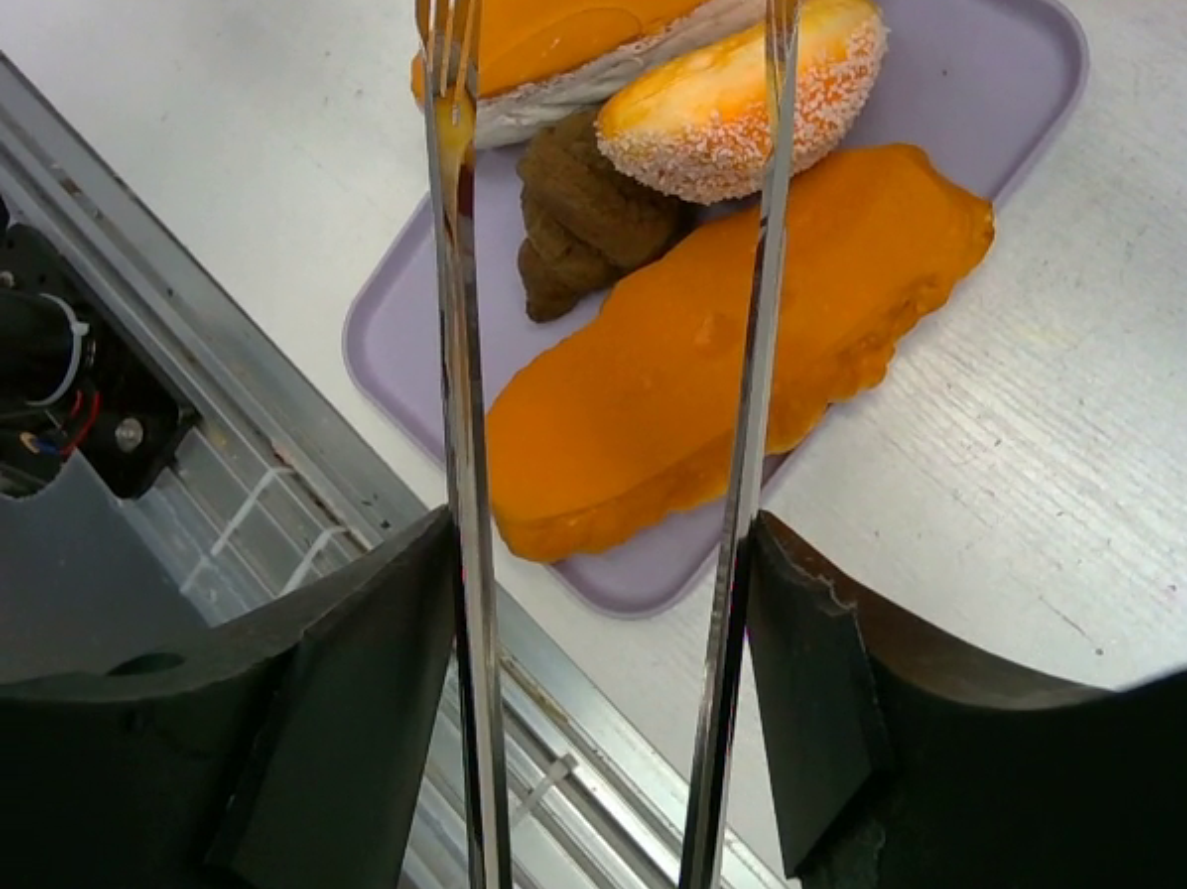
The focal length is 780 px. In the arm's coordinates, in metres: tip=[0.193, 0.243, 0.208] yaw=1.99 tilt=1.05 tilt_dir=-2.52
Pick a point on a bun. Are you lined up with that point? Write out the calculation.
Bun: pixel (685, 131)
Spot straight below the gripper: (769, 536)
Gap right in the image ~ -0.008 m
Gap up in the image ~ 0.129 m
Image right, in the arm's axes = (cos(yaw), sin(yaw)) = (cos(1.99), sin(1.99)) = (-0.407, 0.913)
Image up, in the arm's axes = (-sin(yaw), cos(yaw)) = (-0.913, -0.407)
Move = gap right * image right + gap up * image up = -0.008 * (-0.407, 0.913) + 0.129 * (-0.913, -0.407) = (-0.115, -0.060) m
Target = tip + move = (0.193, 0.243) + (-0.115, -0.060) = (0.078, 0.183) m
Length of the move = sqrt((-0.115)**2 + (-0.060)**2) = 0.130 m
Lined up (within 0.02 m)? 0.130 >= 0.02, so no
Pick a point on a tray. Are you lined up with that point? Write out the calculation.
Tray: pixel (981, 82)
Spot straight below the gripper: (769, 536)
Gap right in the image ~ 0.091 m
Gap up in the image ~ 0.184 m
Image right, in the arm's axes = (cos(yaw), sin(yaw)) = (cos(1.99), sin(1.99)) = (-0.407, 0.913)
Image up, in the arm's axes = (-sin(yaw), cos(yaw)) = (-0.913, -0.407)
Move = gap right * image right + gap up * image up = 0.091 * (-0.407, 0.913) + 0.184 * (-0.913, -0.407) = (-0.205, 0.008) m
Target = tip + move = (0.193, 0.243) + (-0.205, 0.008) = (-0.012, 0.251) m
Length of the move = sqrt((-0.205)**2 + 0.008**2) = 0.205 m
Lined up (within 0.02 m)? 0.205 >= 0.02, so no
